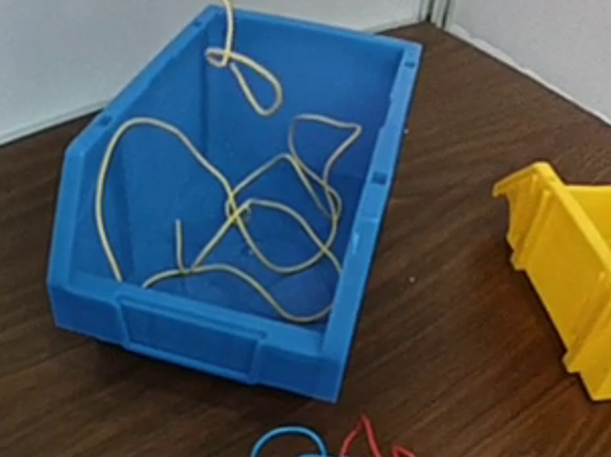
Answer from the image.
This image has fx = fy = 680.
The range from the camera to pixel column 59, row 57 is 54 centimetres.
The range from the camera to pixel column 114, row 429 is 32 centimetres.
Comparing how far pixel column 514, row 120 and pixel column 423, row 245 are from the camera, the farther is pixel column 514, row 120.
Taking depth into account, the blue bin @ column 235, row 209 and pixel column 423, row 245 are 13 centimetres apart.
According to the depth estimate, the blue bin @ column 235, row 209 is 46 centimetres from the camera.
